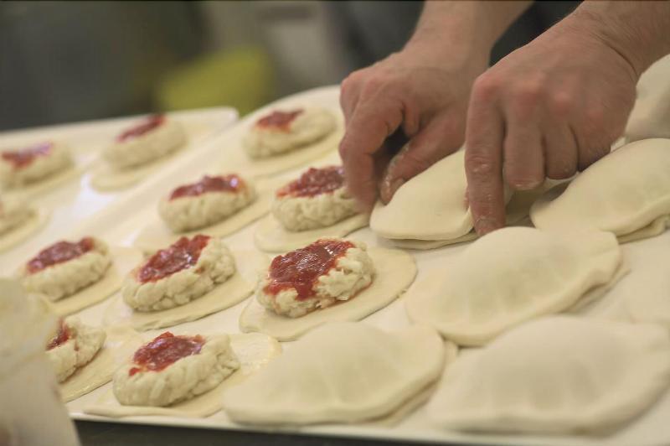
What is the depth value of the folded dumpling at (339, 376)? 62.3 centimeters
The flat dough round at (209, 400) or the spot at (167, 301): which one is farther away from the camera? the spot at (167, 301)
